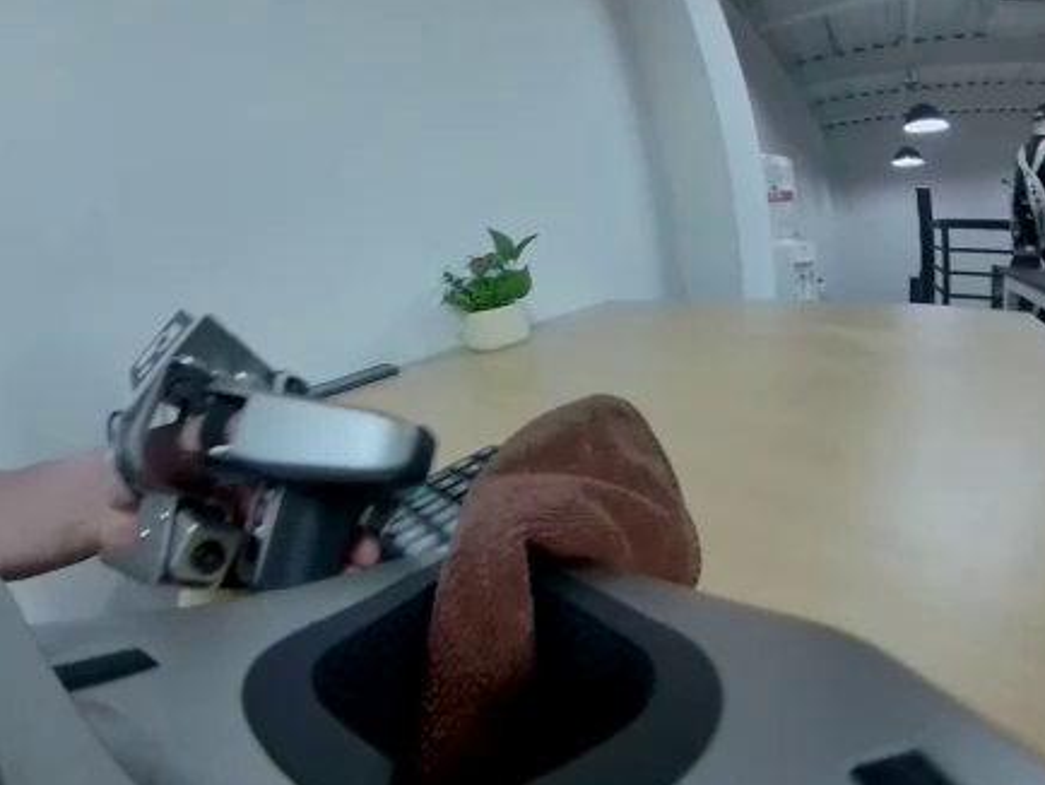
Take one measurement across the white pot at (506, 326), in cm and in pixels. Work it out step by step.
Real span ≈ 12.1 cm
Opposite edges: (466, 335), (527, 321)
Apparent span = sqrt((527 - 466)^2 + (335 - 321)^2) = 63 px
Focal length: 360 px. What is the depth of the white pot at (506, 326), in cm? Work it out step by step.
Depth = focal length * real span / apparent span = 360 * 12.1 / 63 = 69.1 cm
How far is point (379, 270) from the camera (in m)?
0.688
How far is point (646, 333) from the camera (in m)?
0.601
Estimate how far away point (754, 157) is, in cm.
123.9
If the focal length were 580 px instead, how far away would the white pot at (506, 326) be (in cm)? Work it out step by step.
Depth = focal length * real span / apparent span = 580 * 12.1 / 63 = 111.4 cm
